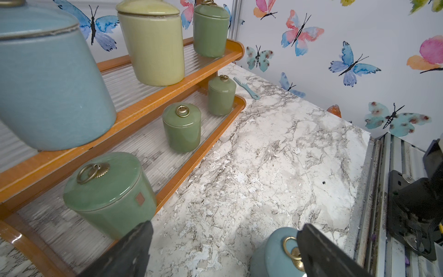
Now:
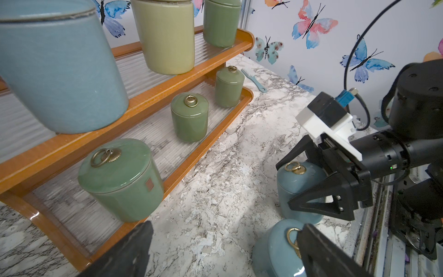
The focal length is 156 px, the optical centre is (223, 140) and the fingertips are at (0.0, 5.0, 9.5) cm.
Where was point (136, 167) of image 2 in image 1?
[126, 181]
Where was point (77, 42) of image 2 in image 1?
[58, 58]
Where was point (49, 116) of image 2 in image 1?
[29, 134]
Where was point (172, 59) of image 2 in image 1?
[161, 71]
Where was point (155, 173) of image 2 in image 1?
[146, 186]
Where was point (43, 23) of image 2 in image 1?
[20, 41]
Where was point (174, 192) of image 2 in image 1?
[167, 205]
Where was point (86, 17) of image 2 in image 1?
[68, 33]
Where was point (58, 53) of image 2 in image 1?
[37, 69]
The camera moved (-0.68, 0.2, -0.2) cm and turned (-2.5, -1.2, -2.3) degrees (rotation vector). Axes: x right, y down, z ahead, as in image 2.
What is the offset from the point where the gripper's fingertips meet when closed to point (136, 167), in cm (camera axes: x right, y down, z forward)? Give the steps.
In image 1: (126, 181)
Lens distortion: small
Corrected for the turn = (126, 181) rotated by (2.5, 1.2, 2.3) degrees = (130, 170)
Disparity in x = 130 - 136 = -6 px, too small to triangulate
Depth ≈ 18.4 cm
Right of the camera ≈ -10.3 cm
Down from the camera ≈ 2.9 cm
From the fingertips = (right, down, depth) - fingertips = (-10.3, 2.9, 18.4) - (0.0, 5.0, 9.5) = (-10.3, -2.1, 8.9) cm
Between the fingers? no
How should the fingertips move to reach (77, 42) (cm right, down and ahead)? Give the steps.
In image 1: (58, 58)
Lens distortion: small
Corrected for the turn = (58, 58) rotated by (2.5, 1.2, 2.3) degrees = (64, 44)
Disparity in x = 64 - 77 = -13 px
Pixels from centre = 64 - 223 = -159 px
Depth = (focal length * move right - pixels from centre * move ahead) / disparity = (156 * (-0.68) - (-159) * (-0.2)) / (-13) = (-106.08 - 31.8) / (-13) = -137.88 / (-13) = 10.6 cm
Right of the camera ≈ -10.0 cm
Down from the camera ≈ -6.3 cm
From the fingertips = (right, down, depth) - fingertips = (-10.0, -6.3, 10.6) - (0.0, 5.0, 9.5) = (-10.0, -11.3, 1.1) cm
Between the fingers? no
